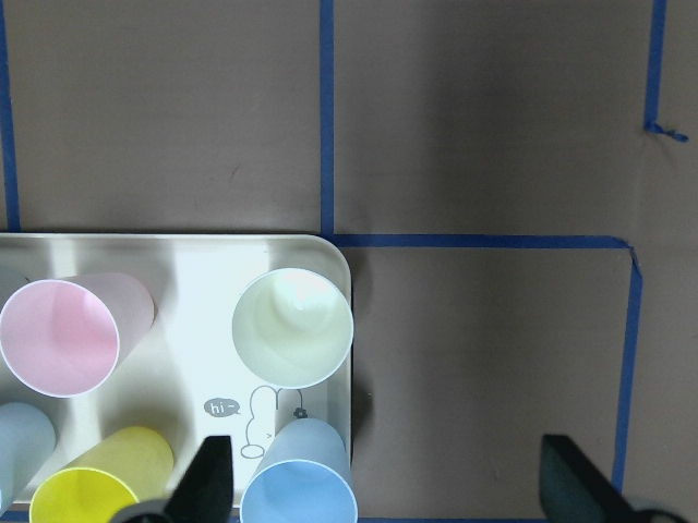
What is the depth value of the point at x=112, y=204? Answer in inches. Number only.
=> 15.0
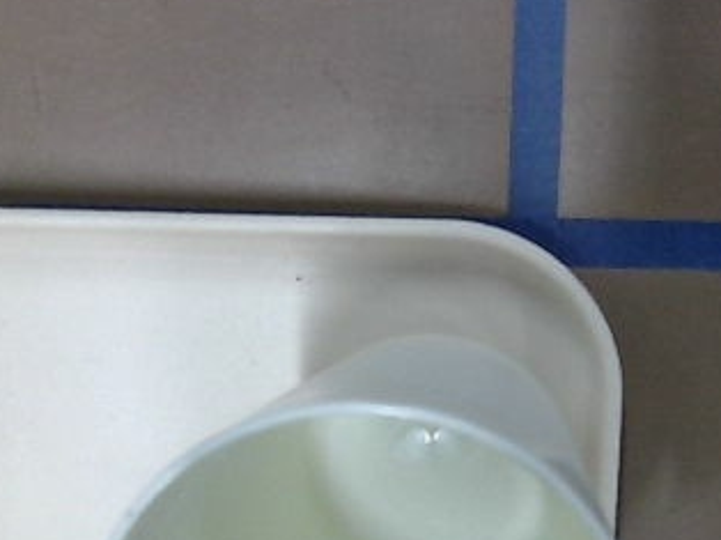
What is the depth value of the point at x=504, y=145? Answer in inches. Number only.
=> 8.2
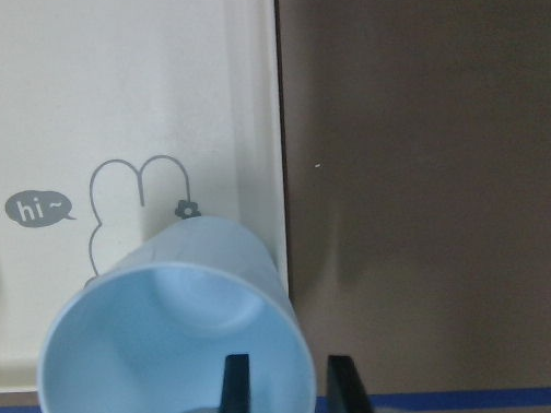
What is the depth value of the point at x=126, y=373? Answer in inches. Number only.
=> 7.0
